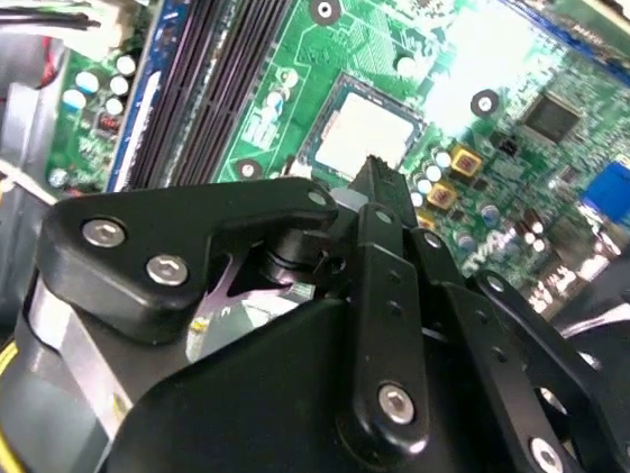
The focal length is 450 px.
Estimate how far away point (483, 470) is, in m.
0.070
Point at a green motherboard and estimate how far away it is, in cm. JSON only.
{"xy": [400, 62], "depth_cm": 17.6}
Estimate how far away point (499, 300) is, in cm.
11.5
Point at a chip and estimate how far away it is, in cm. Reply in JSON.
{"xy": [550, 118], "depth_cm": 18.7}
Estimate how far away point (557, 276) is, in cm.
22.6
